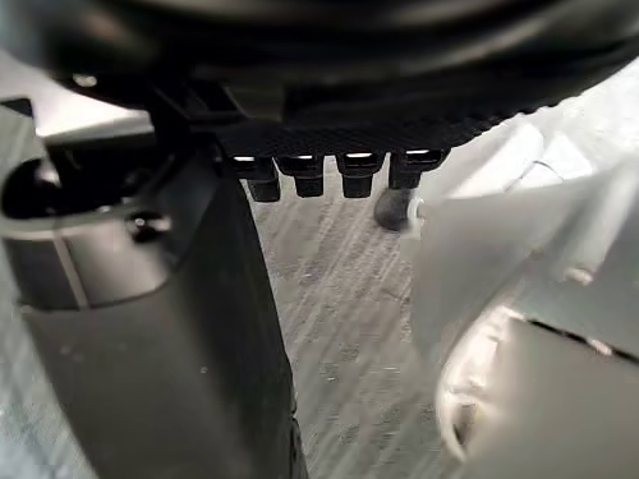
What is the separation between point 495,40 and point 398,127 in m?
0.02

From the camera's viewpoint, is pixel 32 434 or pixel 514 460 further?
pixel 32 434

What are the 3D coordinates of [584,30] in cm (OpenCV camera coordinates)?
(3.0, -2.3, 4.4)

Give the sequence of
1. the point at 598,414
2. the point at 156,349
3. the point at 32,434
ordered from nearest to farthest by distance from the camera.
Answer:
the point at 156,349, the point at 598,414, the point at 32,434

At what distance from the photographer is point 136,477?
48 mm

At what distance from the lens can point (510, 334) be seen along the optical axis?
0.15 meters

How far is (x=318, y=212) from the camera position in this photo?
0.60 metres

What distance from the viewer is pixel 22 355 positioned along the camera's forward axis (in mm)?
702

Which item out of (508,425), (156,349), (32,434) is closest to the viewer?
(156,349)

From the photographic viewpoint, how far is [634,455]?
3.52 inches

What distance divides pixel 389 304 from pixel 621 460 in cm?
50.4

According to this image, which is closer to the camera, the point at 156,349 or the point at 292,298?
the point at 156,349

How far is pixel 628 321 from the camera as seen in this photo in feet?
0.38

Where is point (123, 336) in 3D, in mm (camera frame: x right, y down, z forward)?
(-21, 10, 41)

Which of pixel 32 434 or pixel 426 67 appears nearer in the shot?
pixel 426 67

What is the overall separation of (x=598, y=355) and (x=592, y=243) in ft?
0.15

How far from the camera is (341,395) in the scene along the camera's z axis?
61.4cm

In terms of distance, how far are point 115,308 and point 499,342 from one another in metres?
0.15

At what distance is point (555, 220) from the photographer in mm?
168

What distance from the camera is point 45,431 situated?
0.70 metres

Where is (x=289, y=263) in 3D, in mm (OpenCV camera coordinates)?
(-49, 39, 615)

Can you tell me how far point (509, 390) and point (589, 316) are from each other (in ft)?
0.12

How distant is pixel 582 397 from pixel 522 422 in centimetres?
2.3
